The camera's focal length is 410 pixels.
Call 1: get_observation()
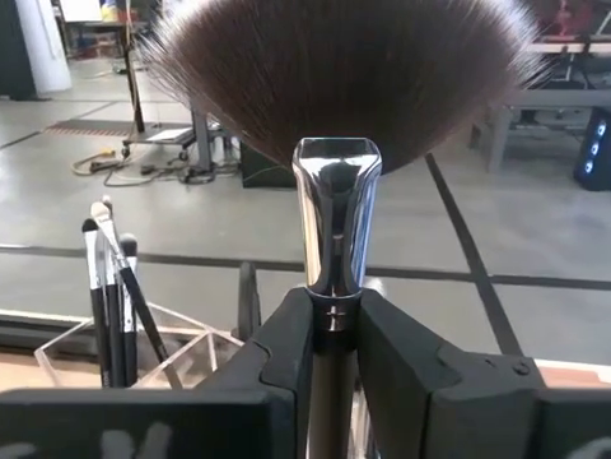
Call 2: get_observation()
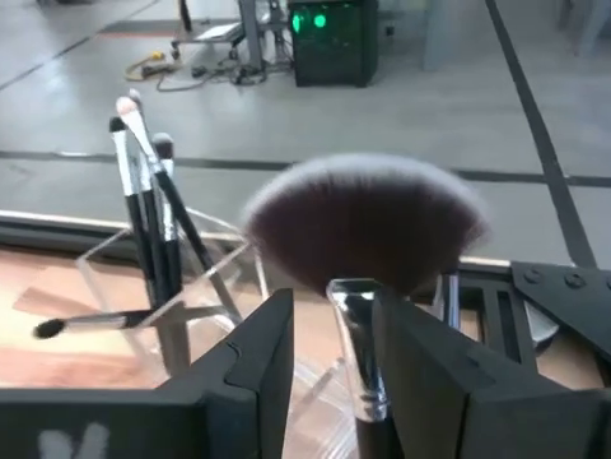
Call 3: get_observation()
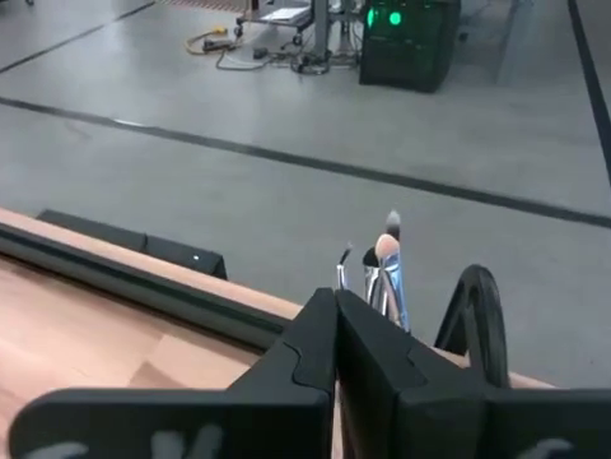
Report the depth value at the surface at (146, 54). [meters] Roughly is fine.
2.9 m.

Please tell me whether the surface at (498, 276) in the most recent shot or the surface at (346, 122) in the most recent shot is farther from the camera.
The surface at (346, 122) in the most recent shot.

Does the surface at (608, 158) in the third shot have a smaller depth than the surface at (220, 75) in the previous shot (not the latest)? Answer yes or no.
Yes.

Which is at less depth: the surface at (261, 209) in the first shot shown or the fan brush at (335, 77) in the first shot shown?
The fan brush at (335, 77) in the first shot shown.

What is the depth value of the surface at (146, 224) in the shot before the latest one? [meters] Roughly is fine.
0.2 m.

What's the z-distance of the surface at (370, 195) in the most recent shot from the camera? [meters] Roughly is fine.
1.7 m.

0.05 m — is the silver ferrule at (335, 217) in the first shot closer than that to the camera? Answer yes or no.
No.

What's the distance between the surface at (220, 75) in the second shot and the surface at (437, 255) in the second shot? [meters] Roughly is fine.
3.0 m.

